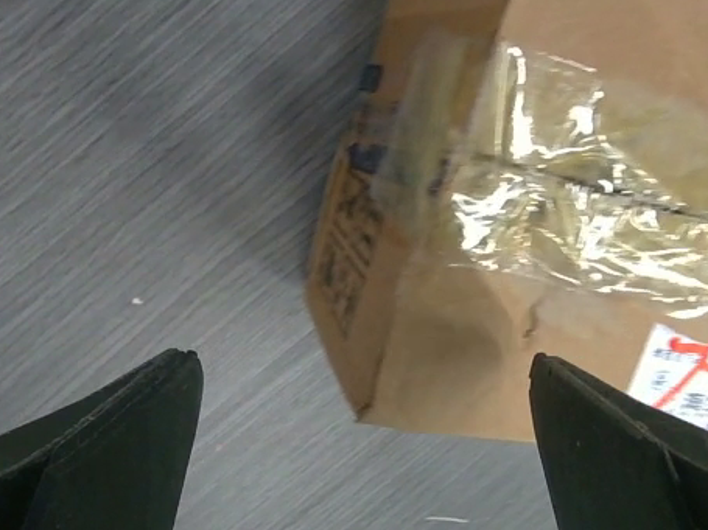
Depth difference? the spot at pixel (512, 527) vs. the spot at pixel (624, 58).
1. 18 centimeters 2. 39 centimeters 3. 85 centimeters
1.

Depth difference? the spot at pixel (467, 513) vs. the spot at pixel (648, 493).
1. 10 centimeters 2. 15 centimeters 3. 22 centimeters
3.

Depth difference? the spot at pixel (657, 366) vs. the spot at pixel (581, 384).
1. 6 centimeters 2. 3 centimeters
1.

What's the camera's distance to the spot at pixel (623, 167)?
1. 8 centimeters 2. 50 centimeters 3. 15 centimeters 4. 27 centimeters
3.

